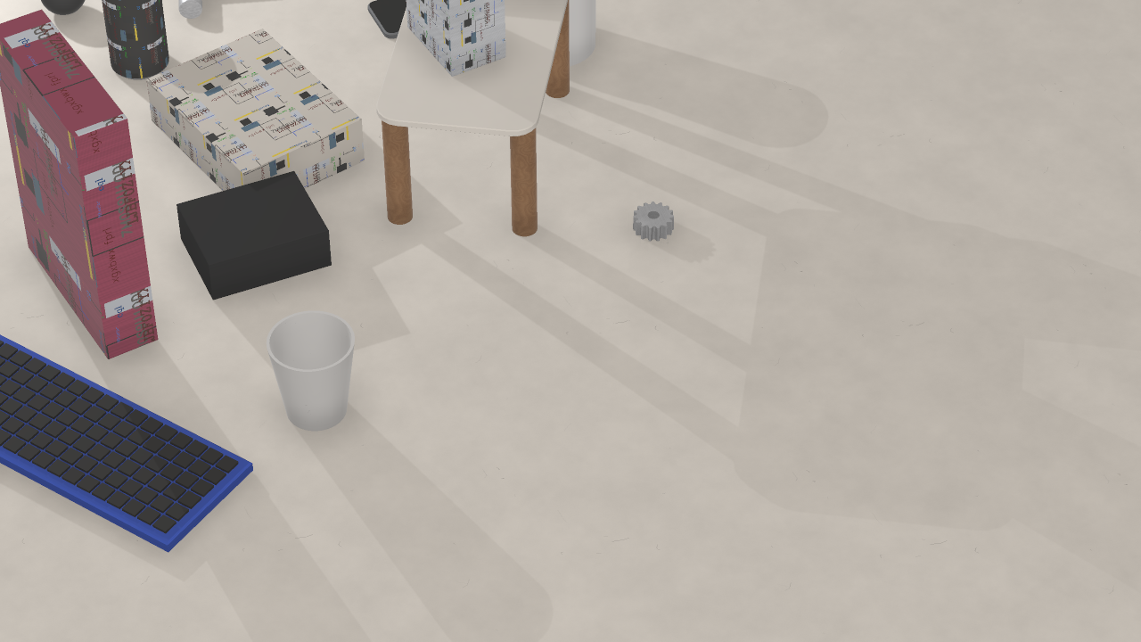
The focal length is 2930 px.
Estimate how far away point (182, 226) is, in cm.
308.7
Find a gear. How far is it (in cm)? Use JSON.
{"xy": [653, 221], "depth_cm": 310.6}
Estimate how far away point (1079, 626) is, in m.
2.720
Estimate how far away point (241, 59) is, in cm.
324.2
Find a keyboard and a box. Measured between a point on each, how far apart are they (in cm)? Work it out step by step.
Keyboard: at (108, 450), depth: about 286.6 cm
Box: at (254, 234), depth: about 304.5 cm
Offset in the image plane: about 24.9 cm
Depth offset = 304.5 - 286.6 = 17.9 cm
Straight-line distance = sqrt(offset in the image plane^2 + depth offset^2) = sqrt(24.9^2 + 17.9^2) = 30.7 cm
